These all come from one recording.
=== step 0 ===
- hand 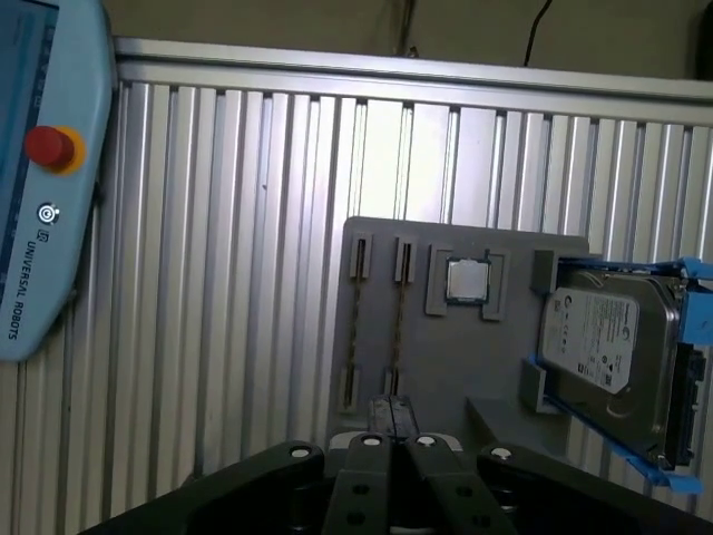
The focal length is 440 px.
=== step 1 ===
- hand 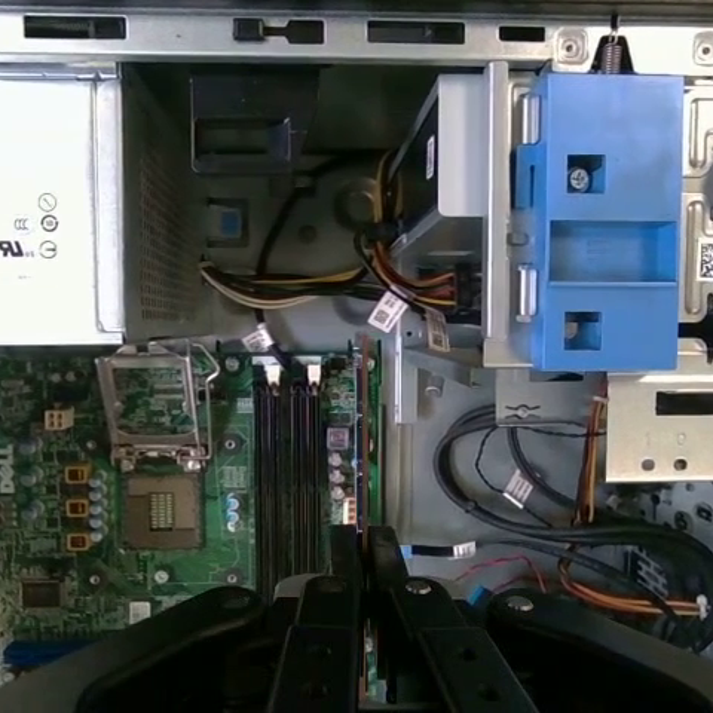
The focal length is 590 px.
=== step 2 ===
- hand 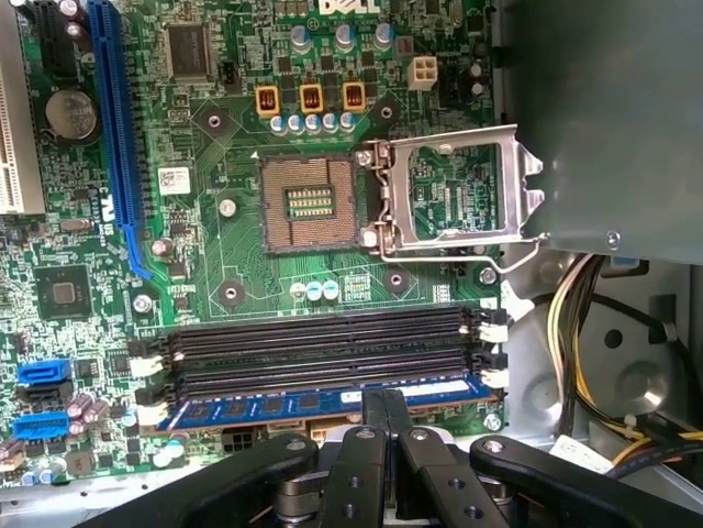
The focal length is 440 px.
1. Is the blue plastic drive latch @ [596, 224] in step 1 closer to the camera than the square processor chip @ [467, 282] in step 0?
Yes.
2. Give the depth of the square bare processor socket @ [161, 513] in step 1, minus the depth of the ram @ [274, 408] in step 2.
14.0 cm.
